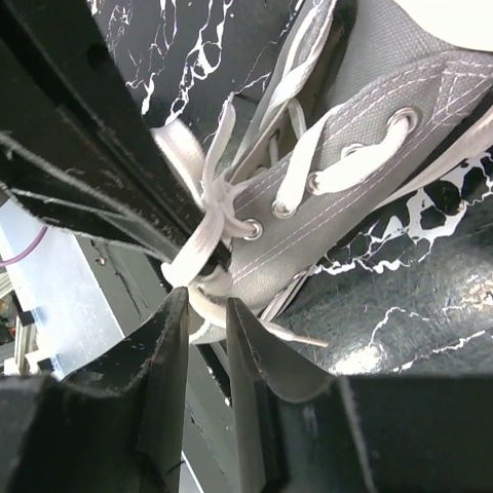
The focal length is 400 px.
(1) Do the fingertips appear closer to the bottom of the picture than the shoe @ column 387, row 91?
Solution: yes
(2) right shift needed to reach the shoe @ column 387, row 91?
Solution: yes
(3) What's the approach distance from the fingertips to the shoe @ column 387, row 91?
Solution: 2.6 cm
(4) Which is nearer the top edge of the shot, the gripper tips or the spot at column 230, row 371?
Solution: the gripper tips
